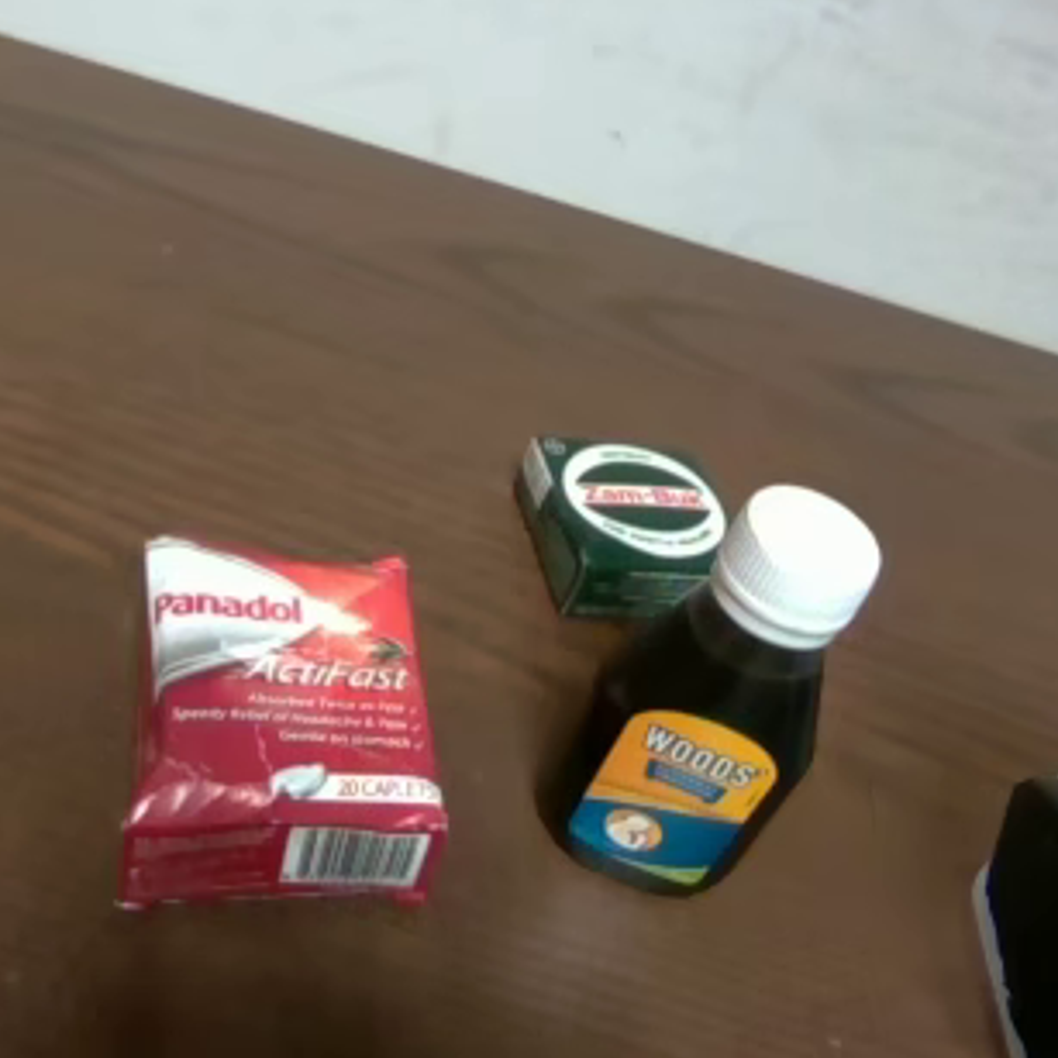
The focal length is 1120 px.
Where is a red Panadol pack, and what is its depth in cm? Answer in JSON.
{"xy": [284, 808], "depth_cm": 23.8}
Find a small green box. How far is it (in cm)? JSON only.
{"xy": [622, 508], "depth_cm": 36.0}
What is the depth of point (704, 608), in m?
0.24
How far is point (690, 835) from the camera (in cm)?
26.3
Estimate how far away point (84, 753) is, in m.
0.27
